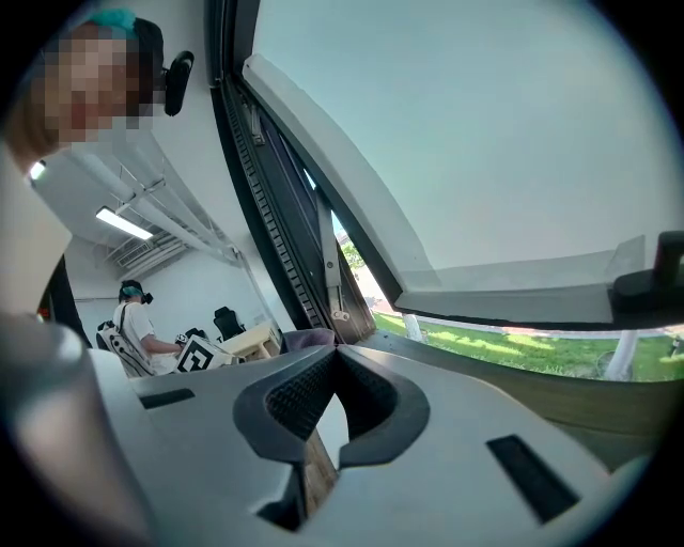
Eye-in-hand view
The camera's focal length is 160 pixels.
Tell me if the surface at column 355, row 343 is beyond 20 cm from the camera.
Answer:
Yes.
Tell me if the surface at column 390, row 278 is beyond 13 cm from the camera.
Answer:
Yes.
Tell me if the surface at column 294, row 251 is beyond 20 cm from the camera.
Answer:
Yes.
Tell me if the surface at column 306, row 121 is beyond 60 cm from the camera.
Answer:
No.
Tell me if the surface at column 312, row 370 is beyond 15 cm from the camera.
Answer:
No.
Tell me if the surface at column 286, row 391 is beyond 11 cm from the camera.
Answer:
No.
